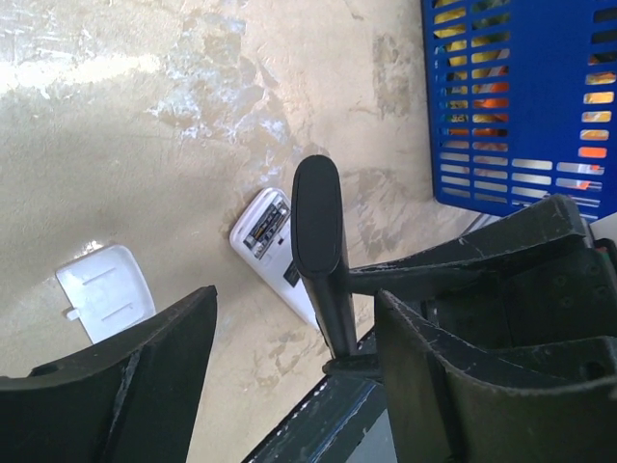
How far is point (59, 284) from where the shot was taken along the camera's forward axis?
0.610ft

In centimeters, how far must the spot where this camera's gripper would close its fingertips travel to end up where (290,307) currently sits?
16.8

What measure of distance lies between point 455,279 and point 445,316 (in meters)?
0.036

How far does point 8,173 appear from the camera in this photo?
16.6cm

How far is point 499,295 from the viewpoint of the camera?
0.633 ft

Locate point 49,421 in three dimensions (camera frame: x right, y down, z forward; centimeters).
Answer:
(-3.8, 2.7, 5.3)

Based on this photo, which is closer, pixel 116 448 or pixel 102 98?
pixel 116 448

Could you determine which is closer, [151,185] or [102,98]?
[102,98]

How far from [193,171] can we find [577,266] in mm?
210

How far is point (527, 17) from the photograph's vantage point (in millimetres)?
343

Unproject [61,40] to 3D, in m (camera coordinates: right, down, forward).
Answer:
(-0.118, -0.090, 0.173)

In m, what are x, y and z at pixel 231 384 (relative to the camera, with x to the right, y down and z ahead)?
(-0.062, 0.112, 0.280)

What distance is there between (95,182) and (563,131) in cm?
39.5

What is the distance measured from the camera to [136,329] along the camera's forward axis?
0.099 metres

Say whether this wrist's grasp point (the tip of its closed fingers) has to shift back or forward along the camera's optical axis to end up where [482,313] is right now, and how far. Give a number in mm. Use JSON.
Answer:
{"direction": "forward", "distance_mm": 51}

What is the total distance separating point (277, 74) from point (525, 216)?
193 mm

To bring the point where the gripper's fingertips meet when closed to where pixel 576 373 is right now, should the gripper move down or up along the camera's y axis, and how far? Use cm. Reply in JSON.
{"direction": "down", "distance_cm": 2.8}

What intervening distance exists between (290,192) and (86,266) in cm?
15.3

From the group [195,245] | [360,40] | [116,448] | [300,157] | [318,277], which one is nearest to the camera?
[116,448]

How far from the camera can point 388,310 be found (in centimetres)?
12.2

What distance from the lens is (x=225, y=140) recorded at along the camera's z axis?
0.247m

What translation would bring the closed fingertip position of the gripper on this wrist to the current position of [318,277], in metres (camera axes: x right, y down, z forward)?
(0.009, -0.011, -0.031)

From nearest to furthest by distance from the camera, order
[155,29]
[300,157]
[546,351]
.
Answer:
[546,351] → [155,29] → [300,157]

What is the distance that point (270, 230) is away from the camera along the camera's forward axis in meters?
0.269

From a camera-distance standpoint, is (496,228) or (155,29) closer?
(496,228)

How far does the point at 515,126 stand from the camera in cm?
38.8

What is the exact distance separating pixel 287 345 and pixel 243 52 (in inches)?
9.03
